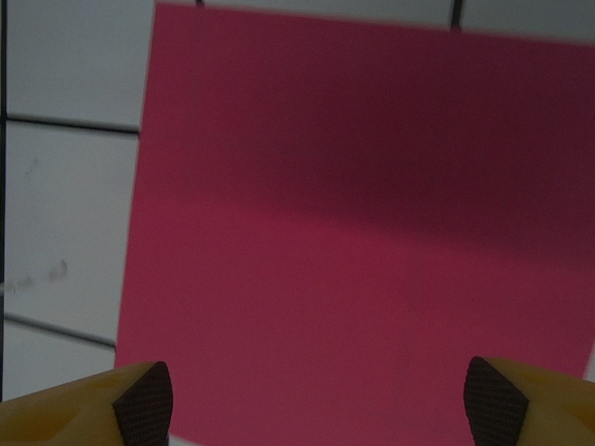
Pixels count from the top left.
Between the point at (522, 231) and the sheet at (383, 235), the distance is 4.9 cm.
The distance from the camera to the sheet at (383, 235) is 15.5 cm.
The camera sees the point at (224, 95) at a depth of 16.7 cm.
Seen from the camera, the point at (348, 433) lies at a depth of 16.7 cm.
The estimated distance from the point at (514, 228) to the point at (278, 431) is 12.7 cm.
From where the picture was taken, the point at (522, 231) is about 14.1 cm away.
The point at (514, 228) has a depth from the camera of 14.2 cm.
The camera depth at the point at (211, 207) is 17.4 cm.
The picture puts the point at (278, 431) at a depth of 17.5 cm.
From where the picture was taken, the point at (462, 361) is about 15.1 cm away.
